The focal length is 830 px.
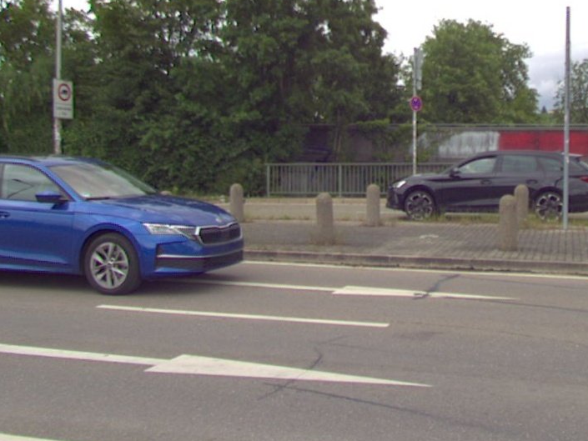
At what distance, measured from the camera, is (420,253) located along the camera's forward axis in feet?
36.2

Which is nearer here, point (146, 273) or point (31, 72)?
point (146, 273)

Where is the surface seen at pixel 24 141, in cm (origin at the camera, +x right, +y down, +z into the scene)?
(-871, -257, 2823)

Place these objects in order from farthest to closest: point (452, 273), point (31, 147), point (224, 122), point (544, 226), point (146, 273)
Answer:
1. point (31, 147)
2. point (224, 122)
3. point (544, 226)
4. point (452, 273)
5. point (146, 273)

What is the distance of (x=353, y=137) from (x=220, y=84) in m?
7.68

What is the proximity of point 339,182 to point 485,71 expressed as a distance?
1764 centimetres

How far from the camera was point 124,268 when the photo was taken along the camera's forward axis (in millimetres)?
8848

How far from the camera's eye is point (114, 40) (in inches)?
1067

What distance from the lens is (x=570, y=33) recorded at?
44.3 ft

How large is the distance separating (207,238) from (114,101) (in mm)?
18669

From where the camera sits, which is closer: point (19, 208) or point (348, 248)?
point (19, 208)

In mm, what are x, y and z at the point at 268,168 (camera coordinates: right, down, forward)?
(-697, -1534, 25269)

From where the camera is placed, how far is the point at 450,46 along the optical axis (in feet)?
146

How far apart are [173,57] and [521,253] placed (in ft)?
61.5

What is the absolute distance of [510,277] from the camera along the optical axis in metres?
9.69

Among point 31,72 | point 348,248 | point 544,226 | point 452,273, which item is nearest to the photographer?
point 452,273

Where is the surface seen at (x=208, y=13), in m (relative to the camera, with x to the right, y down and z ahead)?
(-2.64, -6.31, 26.16)

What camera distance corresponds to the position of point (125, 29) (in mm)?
26921

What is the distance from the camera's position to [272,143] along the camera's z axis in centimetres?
2711

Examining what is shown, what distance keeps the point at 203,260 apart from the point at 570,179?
272 inches

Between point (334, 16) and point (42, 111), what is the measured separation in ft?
33.7

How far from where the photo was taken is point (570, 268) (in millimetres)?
9798

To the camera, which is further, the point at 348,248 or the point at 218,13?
the point at 218,13
